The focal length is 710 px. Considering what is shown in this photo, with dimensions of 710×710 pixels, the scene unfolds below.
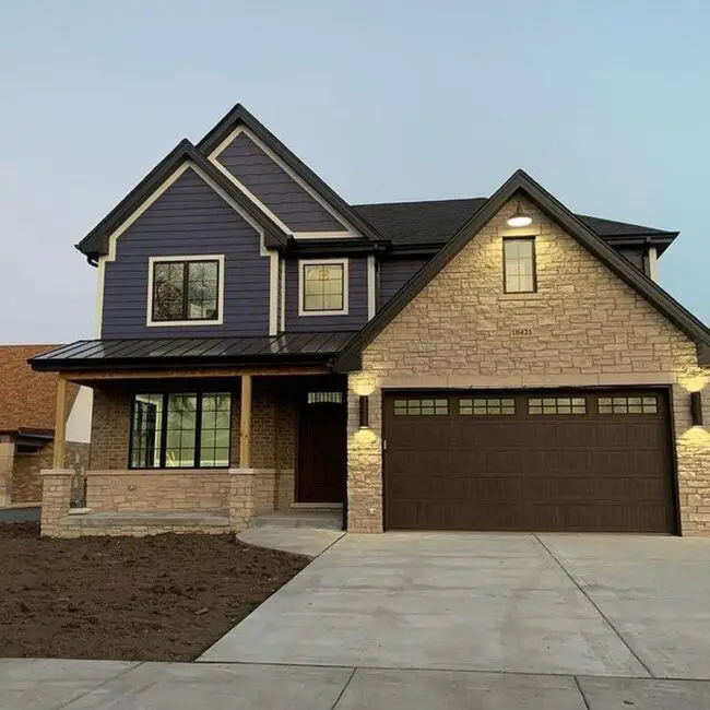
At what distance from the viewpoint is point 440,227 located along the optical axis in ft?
55.2

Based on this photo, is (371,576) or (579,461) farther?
(579,461)

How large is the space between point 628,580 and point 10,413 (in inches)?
934

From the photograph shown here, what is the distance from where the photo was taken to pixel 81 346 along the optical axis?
1480 centimetres

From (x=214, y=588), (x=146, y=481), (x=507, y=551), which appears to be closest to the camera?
(x=214, y=588)

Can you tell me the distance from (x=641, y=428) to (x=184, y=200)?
34.1 ft

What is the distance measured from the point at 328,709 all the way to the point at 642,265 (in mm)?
13181

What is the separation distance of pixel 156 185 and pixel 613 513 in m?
11.4

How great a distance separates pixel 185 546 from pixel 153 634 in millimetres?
5512

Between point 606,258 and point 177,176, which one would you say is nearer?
point 606,258

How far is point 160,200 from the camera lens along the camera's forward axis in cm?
1559

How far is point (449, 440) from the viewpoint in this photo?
1273cm

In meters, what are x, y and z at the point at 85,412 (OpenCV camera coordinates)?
(-11.57, 2.46, 30.44)

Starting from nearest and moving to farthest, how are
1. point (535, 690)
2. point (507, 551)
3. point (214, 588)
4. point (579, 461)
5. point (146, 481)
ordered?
point (535, 690)
point (214, 588)
point (507, 551)
point (579, 461)
point (146, 481)

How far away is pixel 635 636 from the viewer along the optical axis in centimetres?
612

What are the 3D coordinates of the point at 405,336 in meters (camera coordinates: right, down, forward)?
(0.92, -0.33, 12.90)

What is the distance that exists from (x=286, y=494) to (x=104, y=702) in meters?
10.3

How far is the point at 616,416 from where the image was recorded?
12445mm

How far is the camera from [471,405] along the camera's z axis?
42.1 ft

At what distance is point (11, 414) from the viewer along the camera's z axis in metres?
26.0

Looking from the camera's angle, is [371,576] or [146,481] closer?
[371,576]

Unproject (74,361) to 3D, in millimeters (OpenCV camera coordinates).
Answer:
(-5366, 115, 13570)

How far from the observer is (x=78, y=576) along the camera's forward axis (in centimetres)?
916
